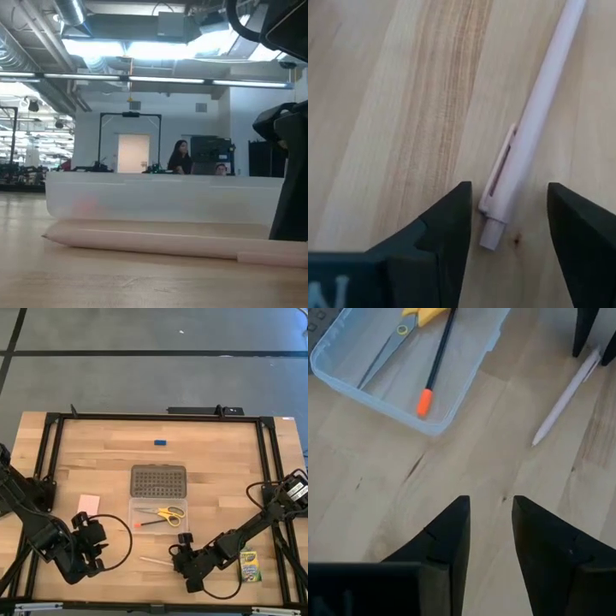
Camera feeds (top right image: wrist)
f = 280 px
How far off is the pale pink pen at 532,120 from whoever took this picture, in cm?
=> 10.7 cm
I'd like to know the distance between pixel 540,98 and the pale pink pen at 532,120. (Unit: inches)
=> 0.4 in
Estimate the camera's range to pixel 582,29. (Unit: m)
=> 0.116 m
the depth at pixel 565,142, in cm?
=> 10.5 cm
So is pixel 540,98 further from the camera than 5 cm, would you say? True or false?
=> True
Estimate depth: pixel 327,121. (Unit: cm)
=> 11.6 cm
